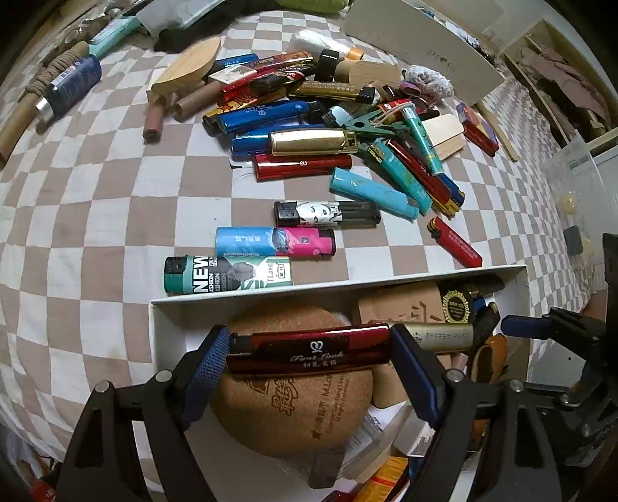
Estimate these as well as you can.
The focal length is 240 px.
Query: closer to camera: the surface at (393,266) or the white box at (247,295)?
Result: the white box at (247,295)
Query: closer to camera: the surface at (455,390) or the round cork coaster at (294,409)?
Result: the surface at (455,390)
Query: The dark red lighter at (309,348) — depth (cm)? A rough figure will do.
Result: about 11 centimeters
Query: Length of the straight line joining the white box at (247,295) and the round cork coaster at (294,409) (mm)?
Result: about 68 millimeters
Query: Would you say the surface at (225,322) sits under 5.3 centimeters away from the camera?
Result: no
